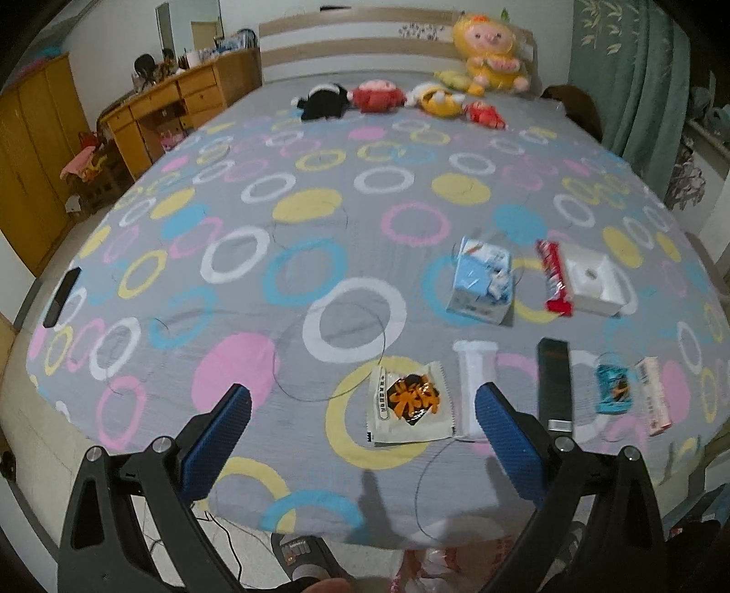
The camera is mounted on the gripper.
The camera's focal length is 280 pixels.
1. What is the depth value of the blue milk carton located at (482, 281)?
26.4 cm
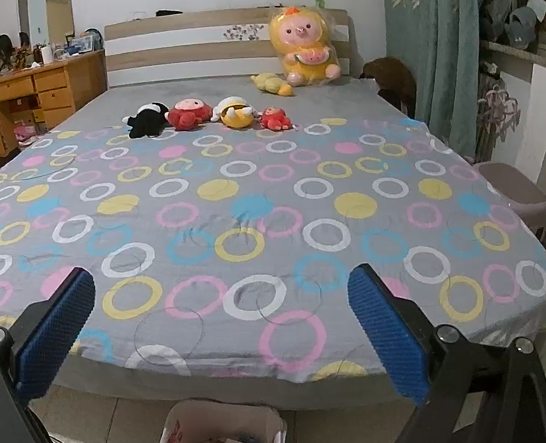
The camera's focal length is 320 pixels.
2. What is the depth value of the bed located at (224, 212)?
73.2 cm
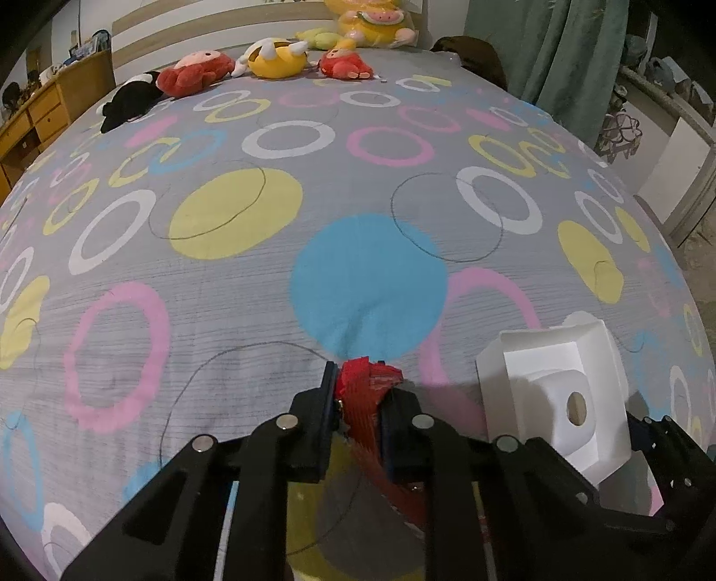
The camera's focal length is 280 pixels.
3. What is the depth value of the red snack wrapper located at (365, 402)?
9.0 cm
